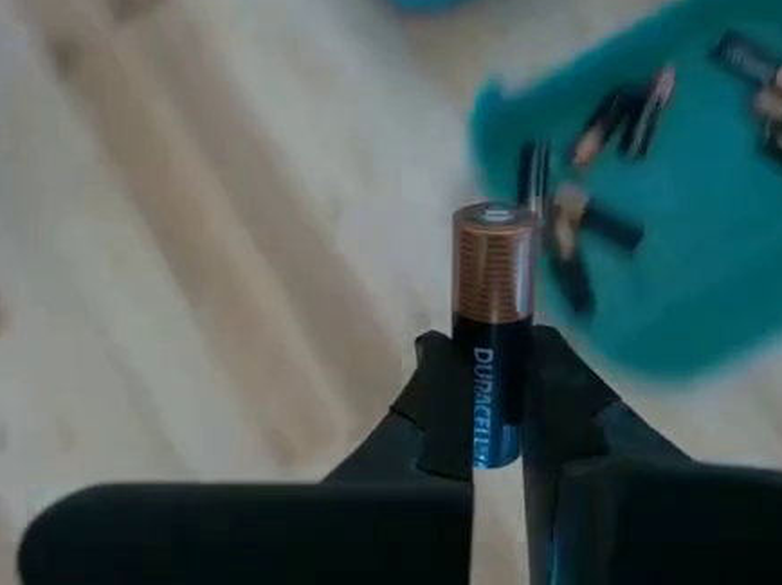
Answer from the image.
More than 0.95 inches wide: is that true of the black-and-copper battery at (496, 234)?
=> No
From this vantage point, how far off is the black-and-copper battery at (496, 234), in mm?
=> 92 millimetres
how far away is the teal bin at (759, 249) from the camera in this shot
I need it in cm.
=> 29.3 centimetres
